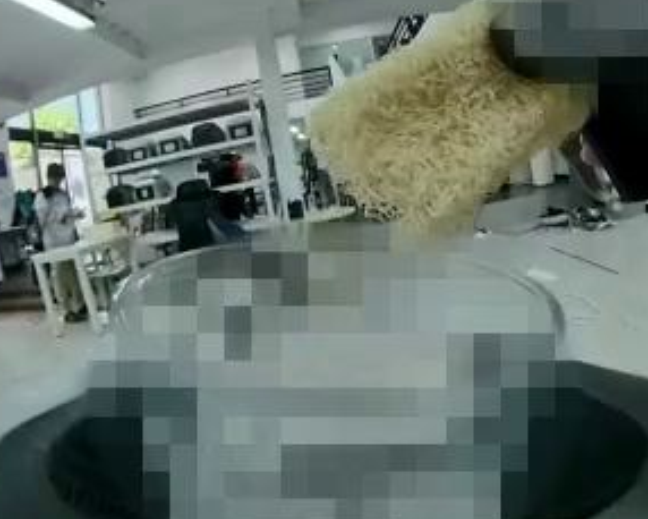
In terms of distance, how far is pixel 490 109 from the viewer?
8.7cm

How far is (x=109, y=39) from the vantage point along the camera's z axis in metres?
2.63

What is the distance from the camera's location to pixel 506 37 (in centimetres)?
8.0

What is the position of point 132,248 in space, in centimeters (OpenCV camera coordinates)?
(-190.0, -5.7, 319.8)

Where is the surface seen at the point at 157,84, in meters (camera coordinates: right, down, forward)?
(-3.223, -3.193, 5.571)

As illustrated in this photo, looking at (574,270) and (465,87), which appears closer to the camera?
(465,87)

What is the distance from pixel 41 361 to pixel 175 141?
7.534ft

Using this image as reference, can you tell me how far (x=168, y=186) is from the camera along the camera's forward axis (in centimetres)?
342.3

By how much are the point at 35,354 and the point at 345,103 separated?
133.54 inches

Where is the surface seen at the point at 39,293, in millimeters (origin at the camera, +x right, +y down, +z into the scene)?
(-3612, 591, 3760)

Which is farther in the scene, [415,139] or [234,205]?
[234,205]

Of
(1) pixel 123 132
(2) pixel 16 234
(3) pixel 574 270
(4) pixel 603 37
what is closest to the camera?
(4) pixel 603 37

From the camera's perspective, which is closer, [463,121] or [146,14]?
[463,121]

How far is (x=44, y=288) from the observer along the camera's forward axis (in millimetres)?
2608

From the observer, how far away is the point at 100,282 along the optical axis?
3.41 m

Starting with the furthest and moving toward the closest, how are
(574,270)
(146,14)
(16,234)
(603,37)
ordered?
(16,234) → (146,14) → (574,270) → (603,37)

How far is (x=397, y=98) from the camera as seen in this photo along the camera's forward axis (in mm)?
88

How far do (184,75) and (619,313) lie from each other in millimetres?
6957

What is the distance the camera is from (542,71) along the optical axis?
0.08 meters

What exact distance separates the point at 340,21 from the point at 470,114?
4.05 meters

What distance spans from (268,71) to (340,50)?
125.92 inches

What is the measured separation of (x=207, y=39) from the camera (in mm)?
3237

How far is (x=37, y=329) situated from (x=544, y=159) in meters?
6.30
